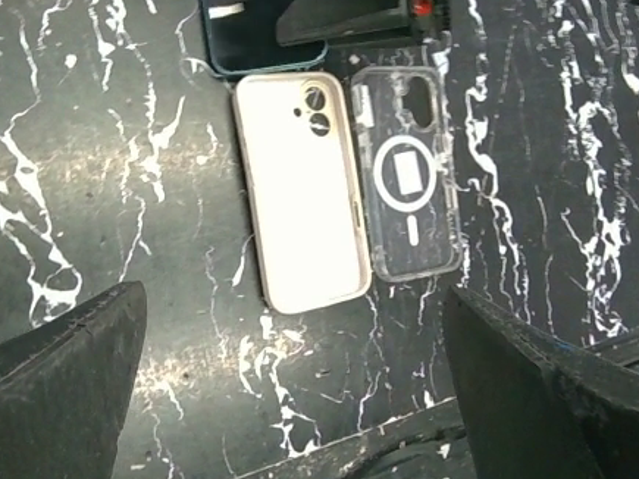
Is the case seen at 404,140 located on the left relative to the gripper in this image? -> nope
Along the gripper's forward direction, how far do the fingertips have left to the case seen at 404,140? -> 238 mm
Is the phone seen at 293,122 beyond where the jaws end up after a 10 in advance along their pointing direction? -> nope
